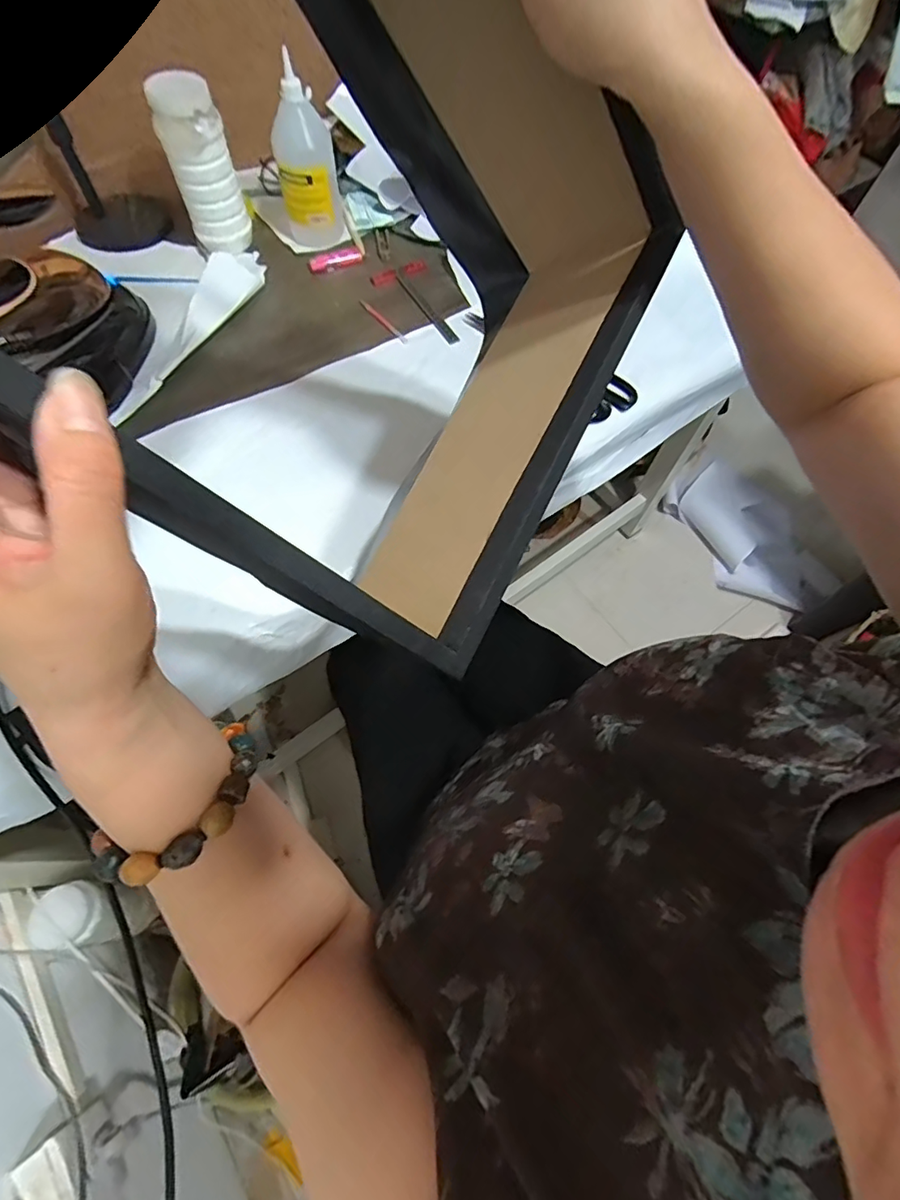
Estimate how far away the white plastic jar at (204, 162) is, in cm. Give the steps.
Edges: (172, 69), (235, 254)
Real size: about 25.3 cm
Size in the image = sqrt((235 - 172)^2 + (254 - 69)^2) = 195 px
Focal length: about 520 px
Depth = focal length * real size / size in the image = 520 * 25.3 / 195 = 67.5 cm
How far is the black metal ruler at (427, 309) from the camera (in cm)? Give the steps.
Edges: (394, 273), (455, 343)
Real size: about 12.7 cm
Size in the image = sqrt((455 - 394)^2 + (343 - 273)^2) = 93 px
Depth = focal length * real size / size in the image = 520 * 12.7 / 93 = 71.0 cm
